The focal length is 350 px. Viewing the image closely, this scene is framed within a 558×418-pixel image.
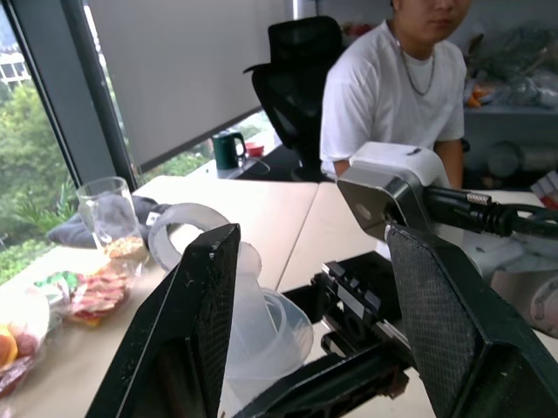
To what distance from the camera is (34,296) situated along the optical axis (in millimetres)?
360

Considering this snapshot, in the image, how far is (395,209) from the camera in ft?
0.458

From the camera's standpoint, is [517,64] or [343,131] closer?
[343,131]

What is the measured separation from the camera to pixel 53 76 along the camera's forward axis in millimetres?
885

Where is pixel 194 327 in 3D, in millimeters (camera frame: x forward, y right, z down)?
(62, -15, 21)

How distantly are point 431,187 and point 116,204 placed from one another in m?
0.414

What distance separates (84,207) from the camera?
17.07 inches

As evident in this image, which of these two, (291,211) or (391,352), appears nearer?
(391,352)

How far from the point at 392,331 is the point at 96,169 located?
1.006 metres

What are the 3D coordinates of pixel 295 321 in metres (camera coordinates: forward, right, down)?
(0.138, 0.006, 0.045)

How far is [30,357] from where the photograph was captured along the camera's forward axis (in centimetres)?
32.9

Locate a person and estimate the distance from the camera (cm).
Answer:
(392, 78), 87.9 cm

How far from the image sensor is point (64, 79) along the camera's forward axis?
0.881 metres

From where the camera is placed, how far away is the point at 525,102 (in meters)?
1.259

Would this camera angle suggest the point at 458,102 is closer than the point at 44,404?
No

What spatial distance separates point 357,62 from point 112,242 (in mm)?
724

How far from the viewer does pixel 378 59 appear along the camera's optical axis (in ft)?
2.855

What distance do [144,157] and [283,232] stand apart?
2.125 feet
